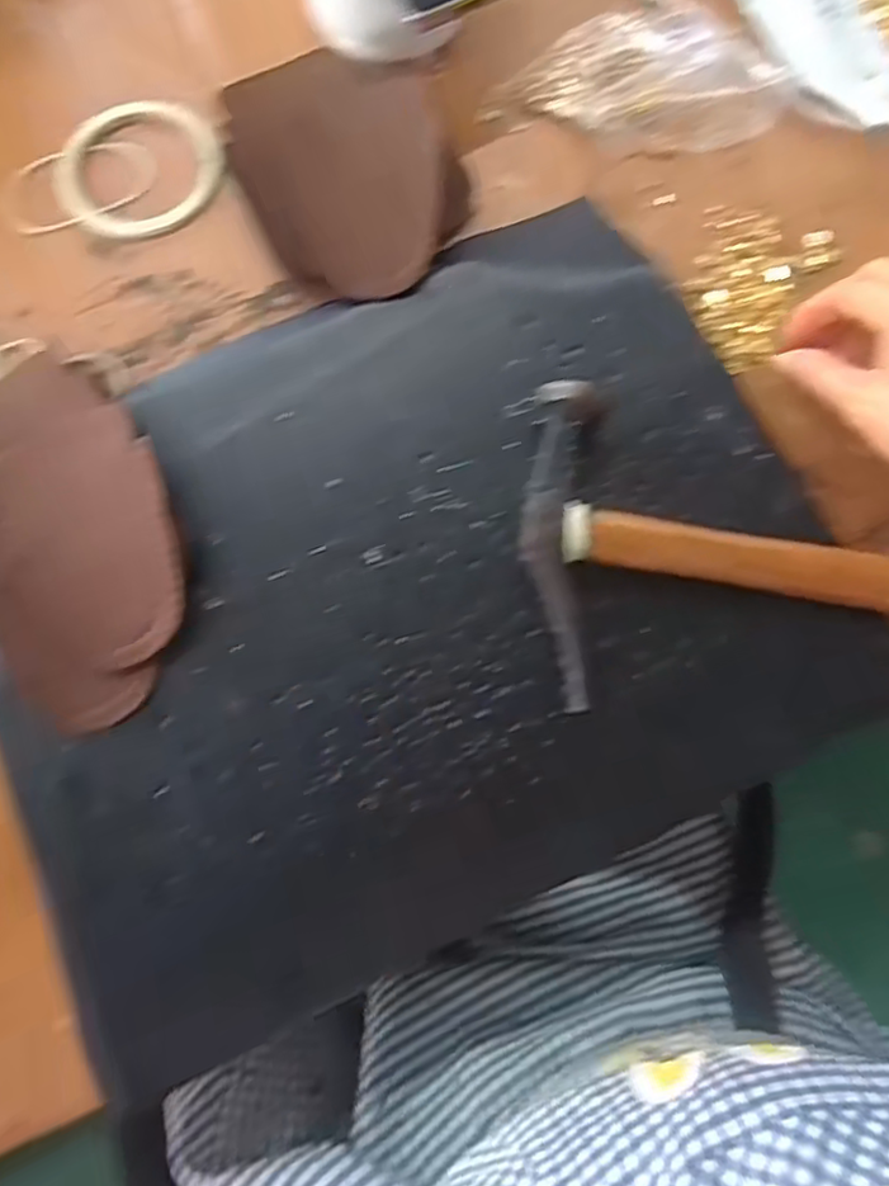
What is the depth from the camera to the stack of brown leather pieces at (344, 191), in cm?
43.8
